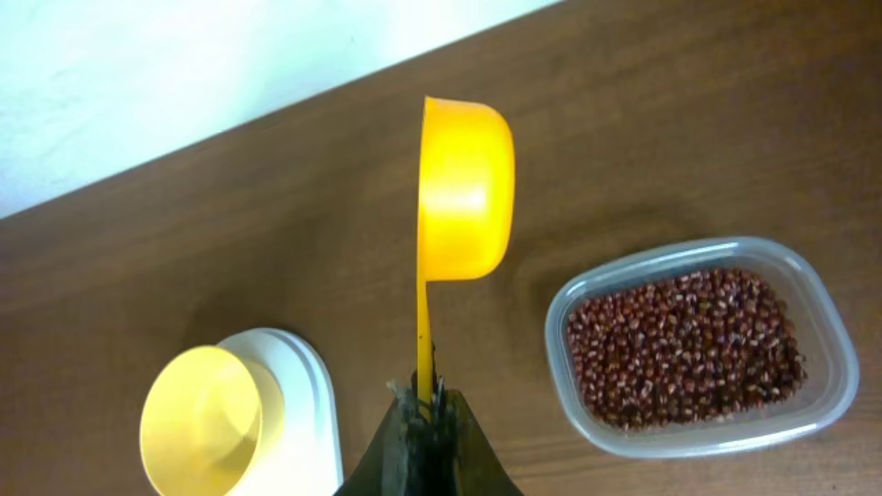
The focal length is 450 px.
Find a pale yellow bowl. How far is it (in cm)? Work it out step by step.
Location: (212, 422)
Opposite edges: (141, 420), (283, 420)
Span in pixels = 283 - 141 = 142 px
Physical span ≈ 12.1 cm
Depth = focal length * physical span / span in pixels = 450 * 12.1 / 142 = 38.3 cm
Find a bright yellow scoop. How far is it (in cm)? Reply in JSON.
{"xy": [466, 157], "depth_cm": 10.9}
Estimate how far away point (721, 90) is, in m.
0.38
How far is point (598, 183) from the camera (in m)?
0.39
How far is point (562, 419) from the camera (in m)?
0.34
